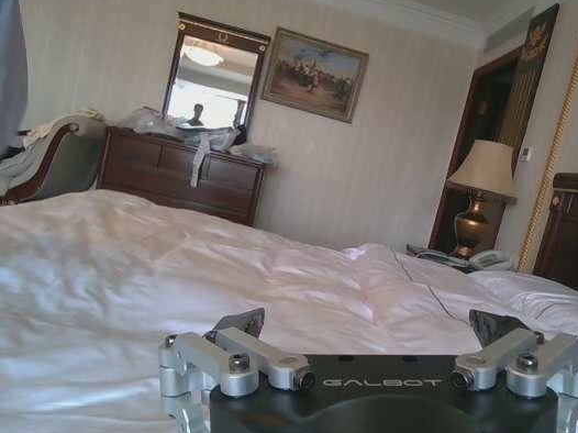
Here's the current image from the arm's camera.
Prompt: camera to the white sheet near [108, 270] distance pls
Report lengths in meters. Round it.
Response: Depth: 0.88 meters.

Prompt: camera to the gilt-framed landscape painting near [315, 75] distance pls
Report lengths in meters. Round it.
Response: Depth: 3.71 meters.

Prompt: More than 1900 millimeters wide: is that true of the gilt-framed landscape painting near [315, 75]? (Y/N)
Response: N

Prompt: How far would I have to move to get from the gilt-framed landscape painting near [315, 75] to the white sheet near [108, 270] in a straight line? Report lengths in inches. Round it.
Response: Somewhere around 123 inches.

